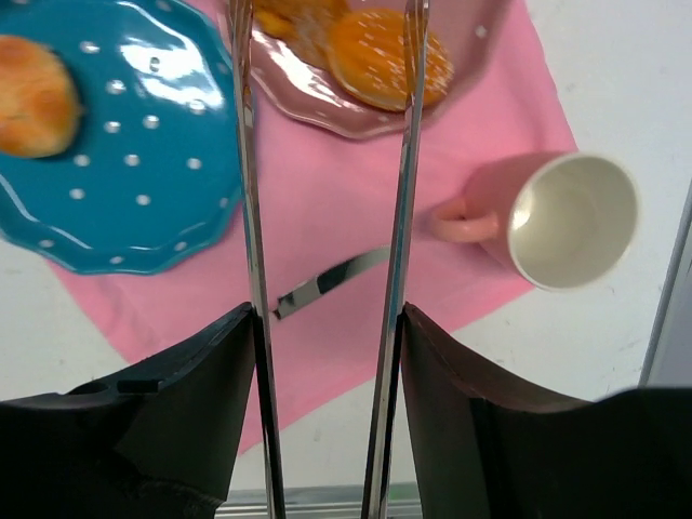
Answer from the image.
Input: Looking at this photo, would you say the surface at <567, 44> is nearer to the camera than the surface at <69, 54>?
Output: Nope.
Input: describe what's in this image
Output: A gripper's two metal fingers hang over a pink cloth on a white surface, with a blue plate and a pink plate of baked-looking items, a pink mug and a shiny metal utensil around them.
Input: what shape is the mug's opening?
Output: Round
Input: What's the distance from my viewpoint to the surface at <477, 297>?
Output: 35.6 centimeters.
Input: Along the viewing direction, how far away is the orange pastry at <389, 60>?
Output: 24.9 centimeters.
Input: Give the 3D distance separating the surface at <69, 54> and the orange pastry at <389, 60>.
Output: 20.5 centimeters.
